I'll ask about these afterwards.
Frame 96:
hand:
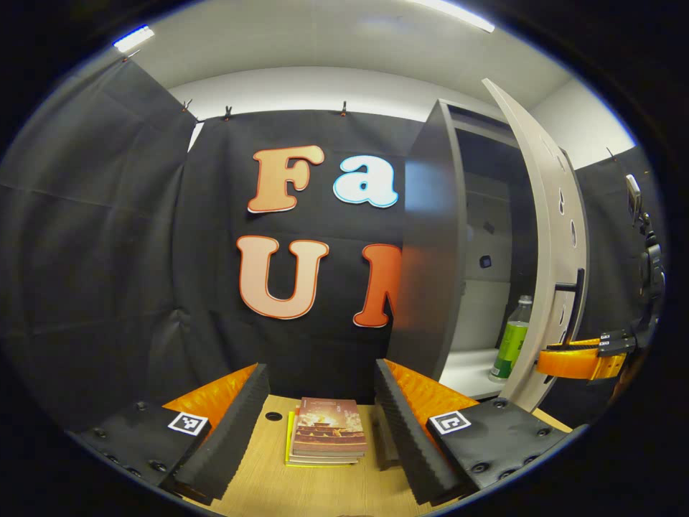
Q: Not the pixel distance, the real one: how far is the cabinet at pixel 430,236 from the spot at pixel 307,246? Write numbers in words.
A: forty-three centimetres
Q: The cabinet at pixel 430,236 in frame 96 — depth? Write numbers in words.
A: forty-three centimetres
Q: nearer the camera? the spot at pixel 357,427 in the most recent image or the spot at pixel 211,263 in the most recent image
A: the spot at pixel 357,427 in the most recent image
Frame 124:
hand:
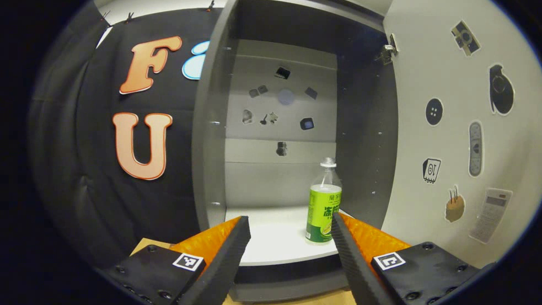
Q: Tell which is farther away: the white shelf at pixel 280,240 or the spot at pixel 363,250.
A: the white shelf at pixel 280,240
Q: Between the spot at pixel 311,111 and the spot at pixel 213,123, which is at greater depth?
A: the spot at pixel 311,111
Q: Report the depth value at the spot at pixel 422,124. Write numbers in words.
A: twenty-two centimetres
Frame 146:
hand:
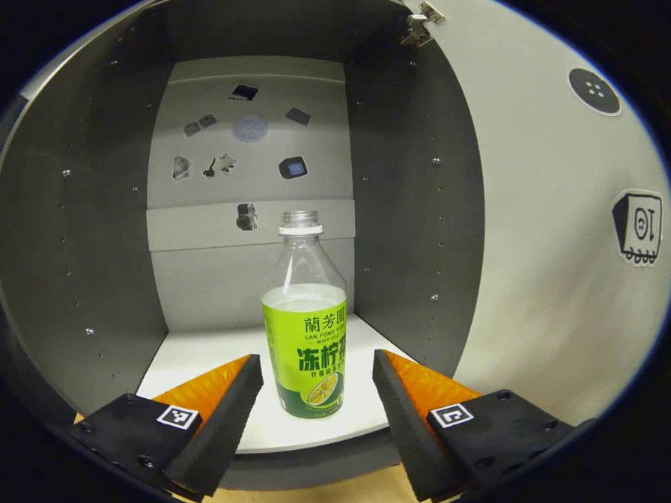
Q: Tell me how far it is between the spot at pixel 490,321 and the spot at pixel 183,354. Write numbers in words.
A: thirty-eight centimetres
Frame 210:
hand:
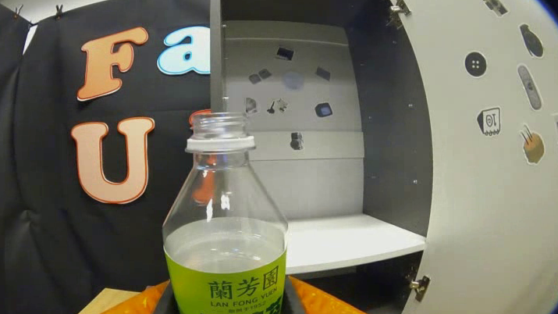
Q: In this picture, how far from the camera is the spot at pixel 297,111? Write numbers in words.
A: sixty-one centimetres
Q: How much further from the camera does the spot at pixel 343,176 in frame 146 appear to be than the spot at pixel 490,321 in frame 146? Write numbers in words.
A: twenty-four centimetres
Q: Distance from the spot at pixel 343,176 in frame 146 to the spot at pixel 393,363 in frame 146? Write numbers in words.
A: thirty-five centimetres
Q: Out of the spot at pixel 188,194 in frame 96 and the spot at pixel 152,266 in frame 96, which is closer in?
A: the spot at pixel 152,266 in frame 96
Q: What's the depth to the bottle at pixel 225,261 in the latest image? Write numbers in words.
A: nine centimetres
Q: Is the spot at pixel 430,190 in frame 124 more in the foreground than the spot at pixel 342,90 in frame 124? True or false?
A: true
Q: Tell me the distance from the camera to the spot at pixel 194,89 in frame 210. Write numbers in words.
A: seventy-three centimetres
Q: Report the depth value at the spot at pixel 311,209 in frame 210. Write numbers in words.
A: sixty centimetres
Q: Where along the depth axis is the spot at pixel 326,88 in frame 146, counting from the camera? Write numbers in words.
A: thirty-six centimetres
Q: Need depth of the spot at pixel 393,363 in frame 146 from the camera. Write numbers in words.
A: twelve centimetres
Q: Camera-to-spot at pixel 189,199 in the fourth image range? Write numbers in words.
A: ten centimetres
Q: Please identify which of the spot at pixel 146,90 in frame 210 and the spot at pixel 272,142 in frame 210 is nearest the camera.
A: the spot at pixel 272,142 in frame 210
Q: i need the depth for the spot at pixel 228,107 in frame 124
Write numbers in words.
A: forty-eight centimetres
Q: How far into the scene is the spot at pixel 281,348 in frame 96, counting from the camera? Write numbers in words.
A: seventy-two centimetres
